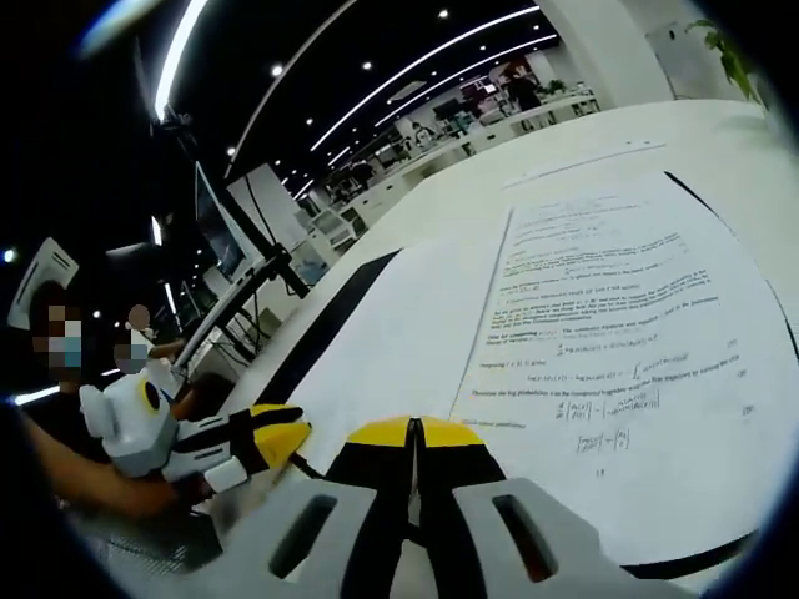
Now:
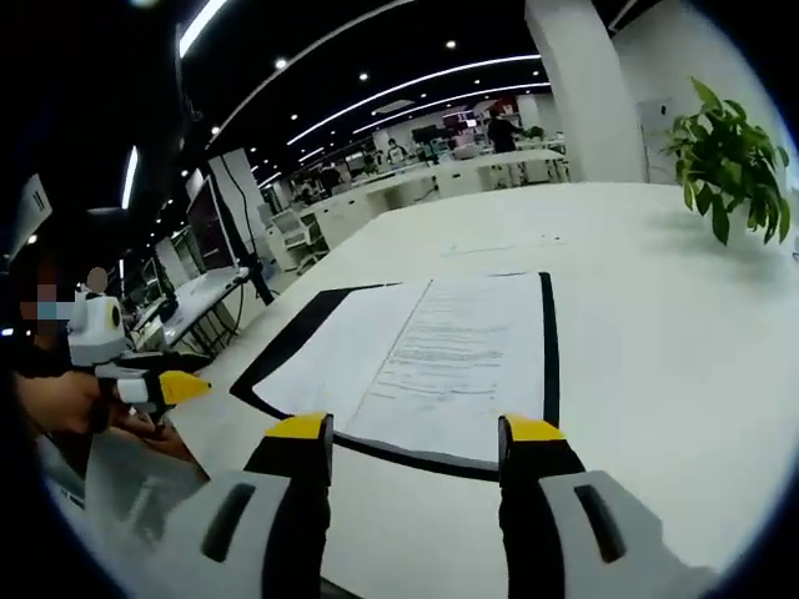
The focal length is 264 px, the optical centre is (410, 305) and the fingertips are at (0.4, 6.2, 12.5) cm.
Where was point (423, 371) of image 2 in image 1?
[568, 346]
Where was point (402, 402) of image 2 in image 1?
[544, 432]
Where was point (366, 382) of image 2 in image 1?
[446, 396]
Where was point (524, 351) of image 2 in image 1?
[732, 266]
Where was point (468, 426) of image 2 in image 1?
[735, 453]
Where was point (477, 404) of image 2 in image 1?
[724, 396]
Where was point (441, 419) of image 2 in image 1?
[659, 457]
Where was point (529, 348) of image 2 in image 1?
[735, 261]
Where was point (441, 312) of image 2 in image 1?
[551, 237]
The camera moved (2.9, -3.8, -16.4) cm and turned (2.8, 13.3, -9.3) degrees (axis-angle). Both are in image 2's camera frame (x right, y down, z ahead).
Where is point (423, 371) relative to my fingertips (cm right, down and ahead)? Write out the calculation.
In image 1: (568, 346)
Lens distortion: too large to triangulate
Estimated depth: about 28.3 cm
Right of the camera: about 1.5 cm
Down from the camera: about 7.2 cm
Offset = (right, down, depth) - fingertips = (1.5, 7.2, 28.3) - (0.4, 6.2, 12.5) = (1.1, 1.0, 15.8) cm
Would the fingertips close on that exact spot? no
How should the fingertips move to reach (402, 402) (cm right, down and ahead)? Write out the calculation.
In image 1: (544, 432)
Lens distortion: too large to triangulate
Estimated depth: about 25.4 cm
Right of the camera: about -0.8 cm
Down from the camera: about 9.8 cm
Offset = (right, down, depth) - fingertips = (-0.8, 9.8, 25.4) - (0.4, 6.2, 12.5) = (-1.2, 3.6, 12.9) cm
Would the fingertips close on that exact spot? no
